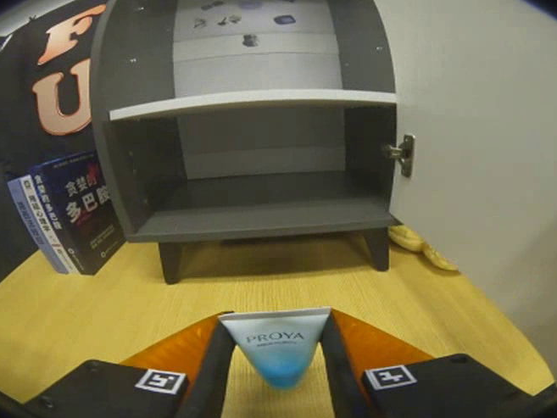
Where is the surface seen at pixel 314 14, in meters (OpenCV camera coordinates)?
(0.048, -0.300, 0.283)

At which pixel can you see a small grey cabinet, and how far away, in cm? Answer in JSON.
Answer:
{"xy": [253, 220], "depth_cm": 23.3}

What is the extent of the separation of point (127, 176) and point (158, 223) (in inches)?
2.17

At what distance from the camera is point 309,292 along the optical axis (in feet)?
0.774

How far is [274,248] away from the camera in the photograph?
0.300 metres

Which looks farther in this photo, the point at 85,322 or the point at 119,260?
the point at 119,260

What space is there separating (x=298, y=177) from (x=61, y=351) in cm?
34.4

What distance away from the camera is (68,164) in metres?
0.229

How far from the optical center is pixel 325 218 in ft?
0.763

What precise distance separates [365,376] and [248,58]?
375 mm

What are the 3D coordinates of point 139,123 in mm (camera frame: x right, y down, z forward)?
(-130, -94, 228)

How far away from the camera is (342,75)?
1.036 feet

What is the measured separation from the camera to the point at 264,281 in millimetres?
249

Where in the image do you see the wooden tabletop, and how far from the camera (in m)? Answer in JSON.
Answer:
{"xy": [81, 312], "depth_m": 0.200}

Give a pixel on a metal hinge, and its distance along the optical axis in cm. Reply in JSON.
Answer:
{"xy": [402, 153], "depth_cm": 19.2}

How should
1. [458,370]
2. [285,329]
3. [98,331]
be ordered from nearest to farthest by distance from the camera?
[458,370] < [285,329] < [98,331]

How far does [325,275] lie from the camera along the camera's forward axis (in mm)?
256

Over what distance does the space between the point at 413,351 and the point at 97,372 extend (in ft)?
0.394

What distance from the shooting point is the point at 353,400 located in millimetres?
64

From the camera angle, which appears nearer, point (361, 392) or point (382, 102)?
point (361, 392)
